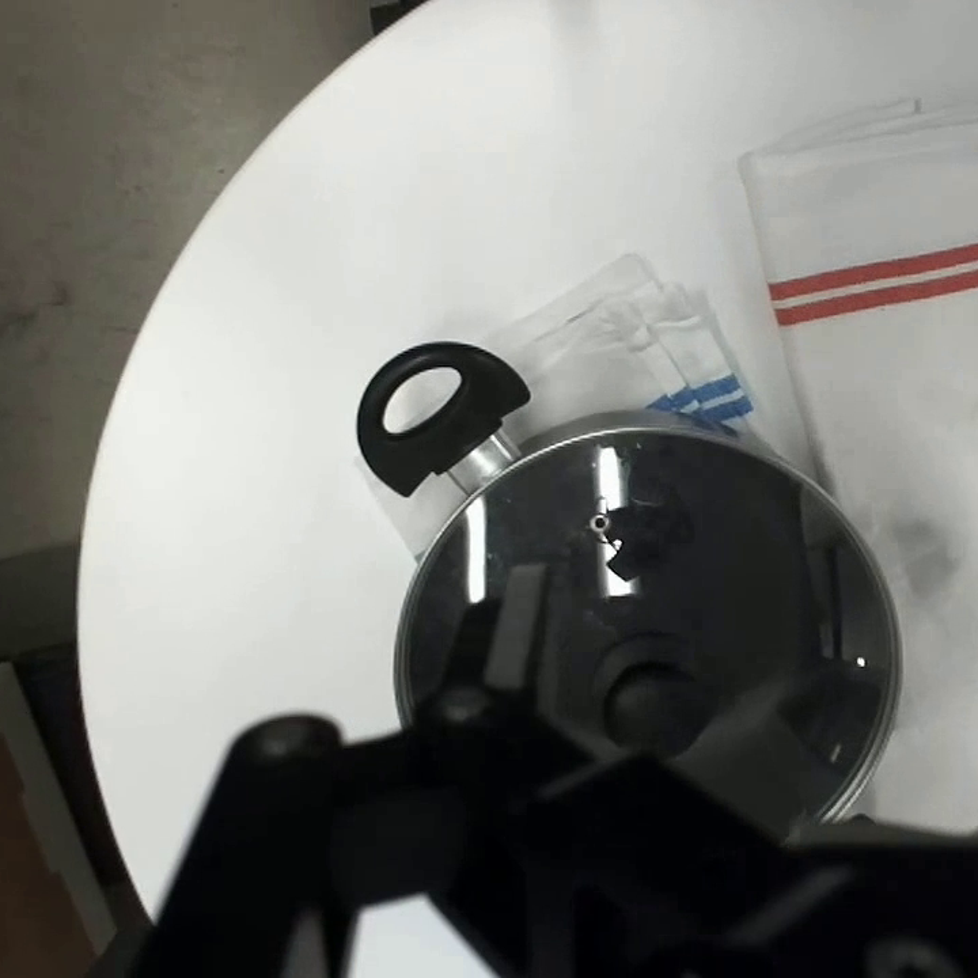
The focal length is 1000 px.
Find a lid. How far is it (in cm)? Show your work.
Pixel: (719, 643)
Edges: (439, 535), (897, 674)
Apparent size = √((897 - 439)² + (674 - 535)²) = 479 px
Actual size ≈ 23.3 cm
Depth = focal length × actual size / apparent size = 1000 × 23.3 / 479 = 48.6 cm
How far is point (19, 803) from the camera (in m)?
0.832
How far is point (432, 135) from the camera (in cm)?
53.7
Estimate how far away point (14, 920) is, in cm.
79.4
